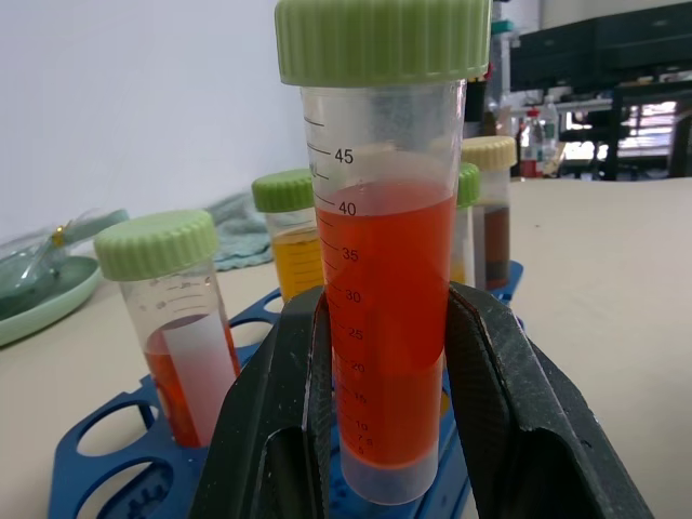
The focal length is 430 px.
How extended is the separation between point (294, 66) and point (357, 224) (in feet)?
0.088

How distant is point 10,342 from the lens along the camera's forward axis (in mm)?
338

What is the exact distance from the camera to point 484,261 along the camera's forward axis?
0.220 metres

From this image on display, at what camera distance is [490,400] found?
0.209 ft

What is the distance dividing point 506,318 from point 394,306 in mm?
20

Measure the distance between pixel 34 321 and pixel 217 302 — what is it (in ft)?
0.973

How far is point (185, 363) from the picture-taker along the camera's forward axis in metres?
0.131

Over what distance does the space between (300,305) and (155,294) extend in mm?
57

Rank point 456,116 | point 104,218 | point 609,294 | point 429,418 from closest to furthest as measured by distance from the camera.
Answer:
point 456,116
point 429,418
point 609,294
point 104,218

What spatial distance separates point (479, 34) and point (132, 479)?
20.4 cm

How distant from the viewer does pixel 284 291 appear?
19.7cm

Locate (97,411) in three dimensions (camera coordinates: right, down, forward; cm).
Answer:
(-9.8, 6.0, 16.5)

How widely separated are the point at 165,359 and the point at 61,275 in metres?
0.353

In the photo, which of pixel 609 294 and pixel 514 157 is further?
pixel 609 294

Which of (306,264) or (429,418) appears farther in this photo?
(306,264)

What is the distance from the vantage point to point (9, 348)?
33.0 centimetres

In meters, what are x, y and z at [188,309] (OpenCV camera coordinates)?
(-0.048, 0.015, 0.128)

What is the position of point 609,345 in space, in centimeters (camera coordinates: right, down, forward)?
(14.5, 4.8, 23.5)

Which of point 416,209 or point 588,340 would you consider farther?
point 588,340

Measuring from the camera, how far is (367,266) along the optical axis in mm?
75

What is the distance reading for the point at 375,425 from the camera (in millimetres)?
97

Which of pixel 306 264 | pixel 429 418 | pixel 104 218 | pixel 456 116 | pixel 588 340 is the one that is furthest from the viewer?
pixel 104 218

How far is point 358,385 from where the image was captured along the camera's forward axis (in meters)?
0.093
